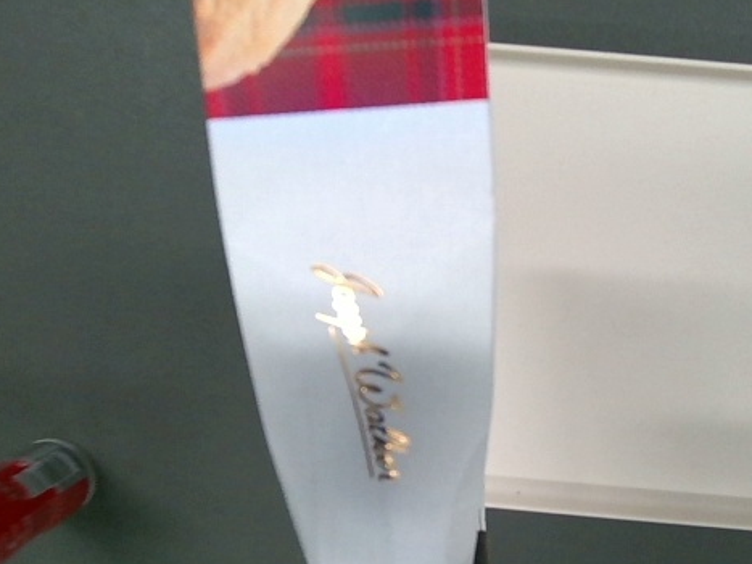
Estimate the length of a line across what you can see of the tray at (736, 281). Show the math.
Actual span ≈ 27.6 cm
Edge pixels: (703, 523), (741, 66)
Span in pixels = √((741 − 703)² + (523 − 66)²) = 459 px
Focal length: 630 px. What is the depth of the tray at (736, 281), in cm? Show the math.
Distance from the camera = focal length × actual span / span in pixels = 630 × 27.6 / 459 = 37.9 cm
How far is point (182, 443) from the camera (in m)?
0.406
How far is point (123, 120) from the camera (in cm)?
36.1
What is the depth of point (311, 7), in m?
0.064
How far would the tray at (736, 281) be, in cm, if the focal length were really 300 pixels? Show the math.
Distance from the camera = focal length × actual span / span in pixels = 300 × 27.6 / 459 = 18.0 cm
